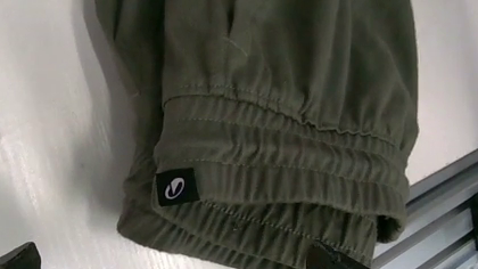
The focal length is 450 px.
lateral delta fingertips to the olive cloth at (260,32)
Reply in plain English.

With respect to the gripper tips, the lateral displacement of the olive cloth at (260,32) is 1.8 inches to the right.

